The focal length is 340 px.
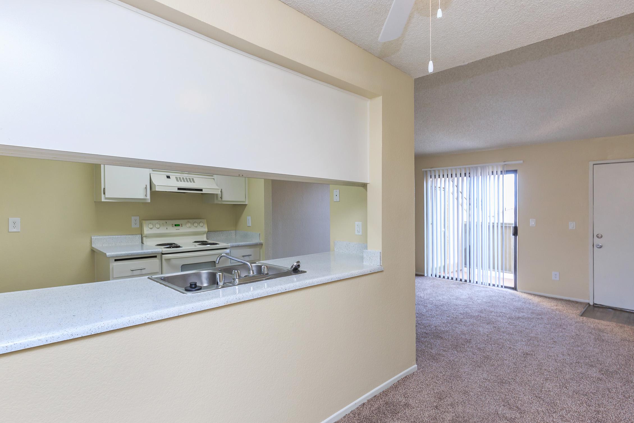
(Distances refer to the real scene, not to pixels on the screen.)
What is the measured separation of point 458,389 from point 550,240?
3.60m

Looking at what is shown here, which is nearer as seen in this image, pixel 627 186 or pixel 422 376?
pixel 422 376

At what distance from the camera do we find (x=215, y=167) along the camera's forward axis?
63.7 inches

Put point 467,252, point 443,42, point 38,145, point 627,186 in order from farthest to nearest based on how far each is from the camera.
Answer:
1. point 467,252
2. point 627,186
3. point 443,42
4. point 38,145

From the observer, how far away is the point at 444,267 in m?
6.13

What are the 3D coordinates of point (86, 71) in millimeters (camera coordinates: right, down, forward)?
(-844, -512, 1231)

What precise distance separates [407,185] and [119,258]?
8.58 ft

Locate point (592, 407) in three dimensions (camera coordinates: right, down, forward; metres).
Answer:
(1.81, 1.29, 2.26)

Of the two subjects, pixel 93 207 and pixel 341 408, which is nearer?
pixel 341 408

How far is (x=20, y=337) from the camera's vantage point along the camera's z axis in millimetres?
1034

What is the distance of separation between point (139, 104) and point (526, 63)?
9.19ft

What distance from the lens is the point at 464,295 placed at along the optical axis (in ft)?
16.6

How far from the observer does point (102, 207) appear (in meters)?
3.49

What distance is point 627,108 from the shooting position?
11.4 ft

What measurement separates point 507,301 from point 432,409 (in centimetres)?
317

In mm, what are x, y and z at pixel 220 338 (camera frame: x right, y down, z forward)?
(-436, 571, 1516)

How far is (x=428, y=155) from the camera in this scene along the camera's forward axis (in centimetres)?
624

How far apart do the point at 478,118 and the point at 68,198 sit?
4.44 metres

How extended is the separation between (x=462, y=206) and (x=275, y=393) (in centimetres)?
501

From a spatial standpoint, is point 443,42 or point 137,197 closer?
point 443,42

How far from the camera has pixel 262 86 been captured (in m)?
1.80

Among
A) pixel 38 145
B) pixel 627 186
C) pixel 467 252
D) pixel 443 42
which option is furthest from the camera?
pixel 467 252

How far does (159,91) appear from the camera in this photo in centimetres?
141
